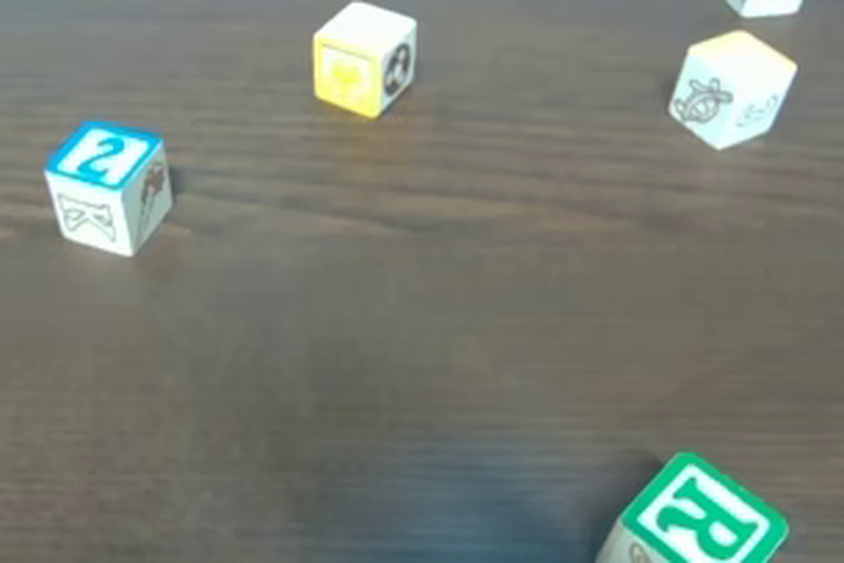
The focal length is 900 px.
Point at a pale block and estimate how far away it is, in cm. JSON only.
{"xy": [111, 161], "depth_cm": 28.9}
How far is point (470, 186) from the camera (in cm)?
33.2
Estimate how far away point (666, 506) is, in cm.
21.0
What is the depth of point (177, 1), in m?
0.42
